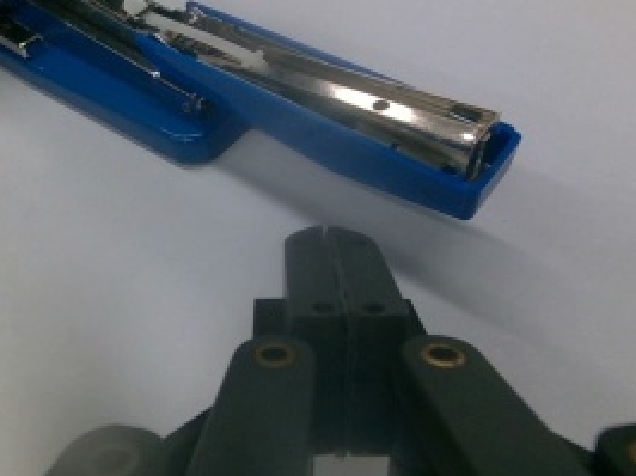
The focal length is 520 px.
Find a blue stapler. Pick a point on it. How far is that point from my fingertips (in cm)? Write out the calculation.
Where the fingertips would meet: pixel (319, 278), depth ≈ 11.2 cm
Blue stapler: pixel (182, 75), depth ≈ 15.8 cm
Forward = object depth - fingertip depth = 15.8 - 11.2 = 4.6 cm
Right of the fingertips ≈ -3.8 cm
Down from the fingertips ≈ -5.9 cm
Straight-line distance = √(forward² + right² + down²) = √(4.6² + (-3.8)² + (-5.9)²) = 8.4 cm
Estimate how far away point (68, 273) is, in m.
0.147
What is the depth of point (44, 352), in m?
0.134
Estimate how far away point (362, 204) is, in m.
0.155
